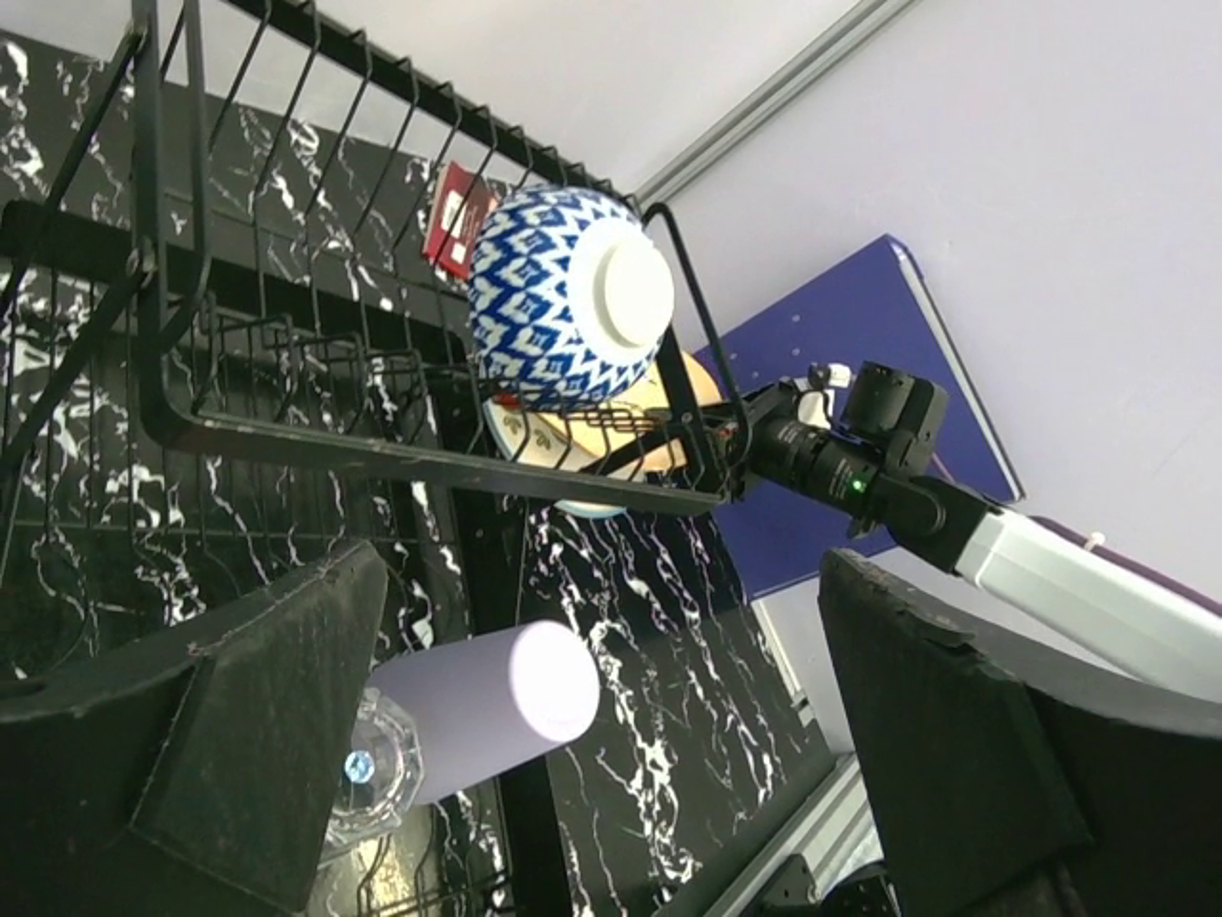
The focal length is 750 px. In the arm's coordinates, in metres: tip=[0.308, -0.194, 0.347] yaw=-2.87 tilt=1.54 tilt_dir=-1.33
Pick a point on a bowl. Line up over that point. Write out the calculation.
Bowl: at (569, 291)
Going straight down, the gripper lands at: (93, 822)
Error right in the image: about 0.047 m
Error up in the image: about 0.189 m
Image right, in the arm's axes = (cos(yaw), sin(yaw)) = (cos(-2.87), sin(-2.87)) = (-0.963, -0.268)
Image up, in the arm's axes = (-sin(yaw), cos(yaw)) = (0.268, -0.963)
Move = error right * image right + error up * image up = 0.047 * (-0.963, -0.268) + 0.189 * (0.268, -0.963) = (0.005, -0.195) m
Target = tip + move = (0.308, -0.194) + (0.005, -0.195) = (0.313, -0.389) m
Distance to move = sqrt(0.005^2 + (-0.195)^2) = 0.195 m
Already lined up (within 0.02 m)? 0.195 >= 0.02, so no
